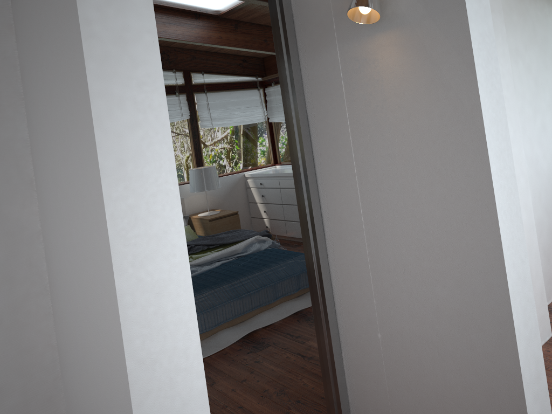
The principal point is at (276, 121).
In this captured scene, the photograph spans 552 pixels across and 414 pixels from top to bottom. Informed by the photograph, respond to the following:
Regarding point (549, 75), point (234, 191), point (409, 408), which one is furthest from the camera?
point (234, 191)

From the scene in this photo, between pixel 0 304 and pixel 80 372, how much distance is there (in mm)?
293

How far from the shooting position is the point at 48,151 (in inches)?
45.7

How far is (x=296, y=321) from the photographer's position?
3531mm

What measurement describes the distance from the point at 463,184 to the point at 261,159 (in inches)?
221

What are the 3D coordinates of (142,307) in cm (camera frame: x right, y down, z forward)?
(-26, 36, 91)

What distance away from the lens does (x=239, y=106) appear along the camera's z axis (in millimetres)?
6862

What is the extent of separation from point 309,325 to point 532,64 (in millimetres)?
2504

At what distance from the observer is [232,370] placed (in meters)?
2.93

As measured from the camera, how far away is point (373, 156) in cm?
179

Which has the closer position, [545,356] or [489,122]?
[489,122]

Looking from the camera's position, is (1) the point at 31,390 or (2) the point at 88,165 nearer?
(2) the point at 88,165

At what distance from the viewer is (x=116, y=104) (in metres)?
0.92

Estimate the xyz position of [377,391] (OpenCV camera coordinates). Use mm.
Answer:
(407, 1087, 1894)

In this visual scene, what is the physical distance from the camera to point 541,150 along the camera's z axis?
11.1ft

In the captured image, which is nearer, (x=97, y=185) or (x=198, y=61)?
(x=97, y=185)

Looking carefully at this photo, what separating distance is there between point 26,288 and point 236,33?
14.1ft

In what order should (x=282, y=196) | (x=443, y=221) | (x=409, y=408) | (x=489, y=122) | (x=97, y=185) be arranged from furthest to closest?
(x=282, y=196) → (x=409, y=408) → (x=443, y=221) → (x=489, y=122) → (x=97, y=185)

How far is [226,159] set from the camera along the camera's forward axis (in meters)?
6.67

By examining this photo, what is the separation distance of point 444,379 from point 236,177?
507 centimetres

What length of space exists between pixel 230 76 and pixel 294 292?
367cm

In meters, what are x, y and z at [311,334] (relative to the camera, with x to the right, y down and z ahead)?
(0.25, 1.48, 3.27)

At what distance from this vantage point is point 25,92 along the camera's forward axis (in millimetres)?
1295
